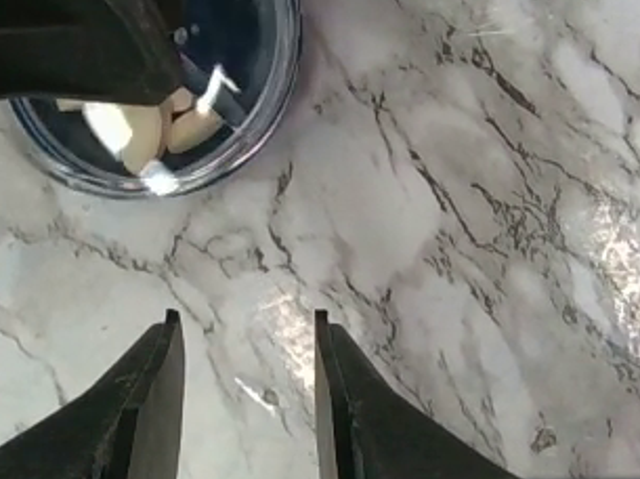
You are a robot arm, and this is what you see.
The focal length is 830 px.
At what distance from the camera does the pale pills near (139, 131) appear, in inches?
7.6 inches
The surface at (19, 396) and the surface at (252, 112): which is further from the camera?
the surface at (19, 396)
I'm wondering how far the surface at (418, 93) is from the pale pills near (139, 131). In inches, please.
2.6 inches
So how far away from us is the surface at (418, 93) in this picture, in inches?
7.7 inches
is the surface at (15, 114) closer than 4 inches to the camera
no
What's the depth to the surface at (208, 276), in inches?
8.4 inches
